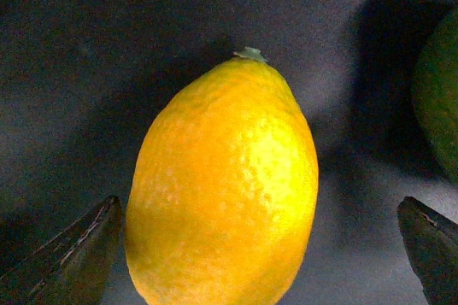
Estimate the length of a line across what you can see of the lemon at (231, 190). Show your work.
Real size ~ 5.0 cm
Endpoints: (135, 170), (316, 209)
Apparent size = sqrt((316 - 135)**2 + (209 - 170)**2) = 185 px
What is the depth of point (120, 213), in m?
0.100
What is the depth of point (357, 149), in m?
0.125
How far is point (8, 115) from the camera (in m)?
0.144
